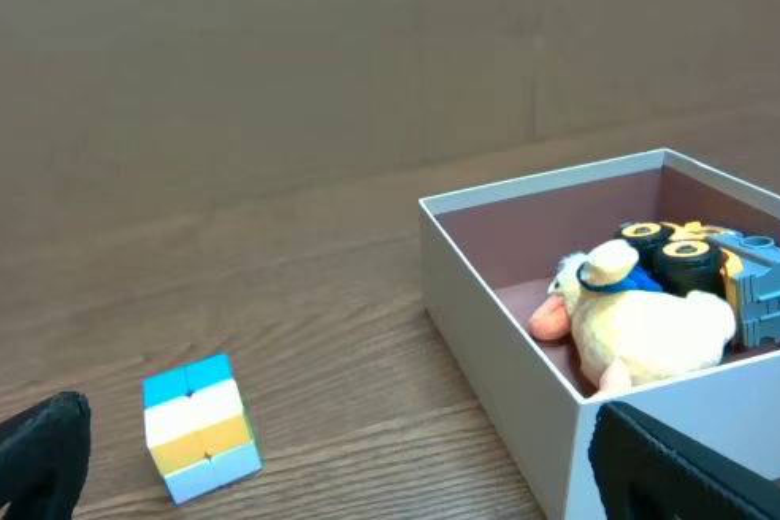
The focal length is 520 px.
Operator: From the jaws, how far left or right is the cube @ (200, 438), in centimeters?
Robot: It comes to 7.2cm left.
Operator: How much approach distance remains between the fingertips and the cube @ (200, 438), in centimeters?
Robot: Still 11.7cm.
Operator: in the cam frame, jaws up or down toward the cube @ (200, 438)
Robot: Down from the camera's view.
